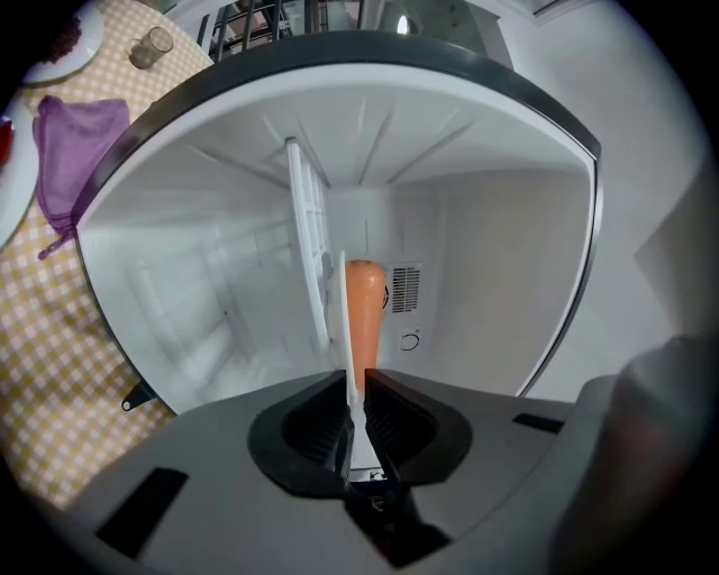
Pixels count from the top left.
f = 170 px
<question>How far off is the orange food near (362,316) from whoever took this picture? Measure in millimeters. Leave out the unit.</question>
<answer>143</answer>
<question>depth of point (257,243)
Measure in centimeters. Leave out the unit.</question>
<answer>22.4</answer>
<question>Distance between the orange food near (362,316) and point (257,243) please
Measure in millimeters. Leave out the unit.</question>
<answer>193</answer>
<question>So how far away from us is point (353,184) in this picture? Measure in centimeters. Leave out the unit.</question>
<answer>17.4</answer>
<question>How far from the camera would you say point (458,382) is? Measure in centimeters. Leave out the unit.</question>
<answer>21.4</answer>
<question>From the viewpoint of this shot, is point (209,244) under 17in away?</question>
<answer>Yes</answer>
